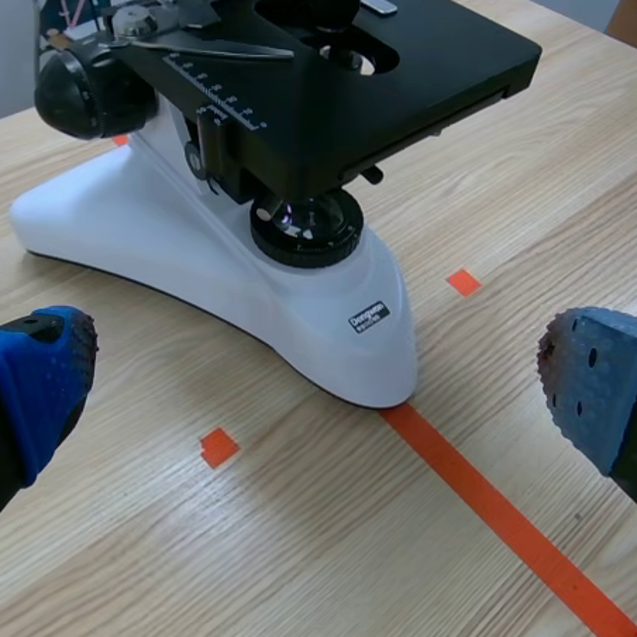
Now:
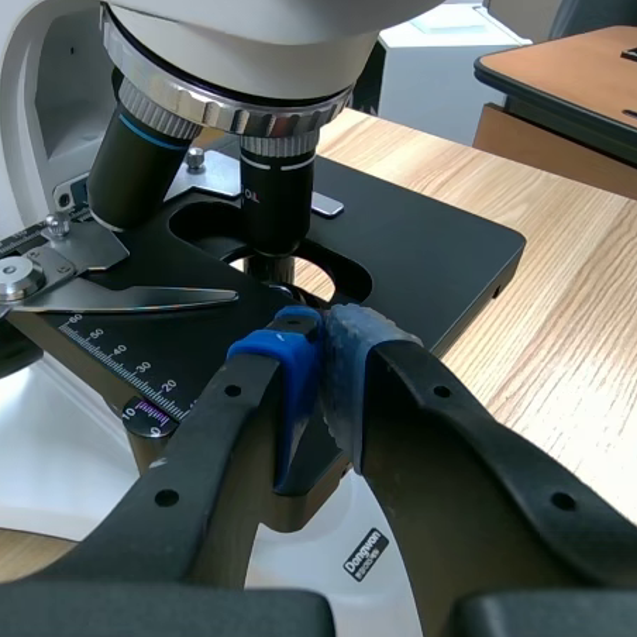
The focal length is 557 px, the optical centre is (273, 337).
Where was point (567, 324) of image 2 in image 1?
[620, 204]
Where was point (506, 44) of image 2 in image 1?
out of view
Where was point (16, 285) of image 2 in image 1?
[135, 24]
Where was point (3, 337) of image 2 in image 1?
[118, 97]
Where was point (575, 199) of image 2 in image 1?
out of view
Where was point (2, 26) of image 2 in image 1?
out of view
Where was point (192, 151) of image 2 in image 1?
out of view
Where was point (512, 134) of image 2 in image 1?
out of view
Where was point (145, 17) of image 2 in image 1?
out of view
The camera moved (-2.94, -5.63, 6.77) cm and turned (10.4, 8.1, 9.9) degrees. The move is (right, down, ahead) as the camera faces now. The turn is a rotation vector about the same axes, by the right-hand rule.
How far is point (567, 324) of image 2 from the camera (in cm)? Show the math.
In image 1: (620, 204)
Lens distortion: small
With the camera's turn undone = (620, 204) rotated by (-10.4, -8.1, -9.9) degrees = (494, 268)
Parallax in x = 494 - 567 = -73 px
Pixels from centre = 494 - 273 = 221 px
Depth = (focal length × move right - pixels from centre × move ahead) / parallax = (557 × (-2.94) - 221 × 6.77) / (-73) = (-1637.58 - 1496.17) / (-73) = -3133.75 / (-73) = 42.9 cm
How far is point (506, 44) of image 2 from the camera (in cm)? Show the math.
In image 1: out of view, so can't triangulate
Depth ≈ 166.5 cm
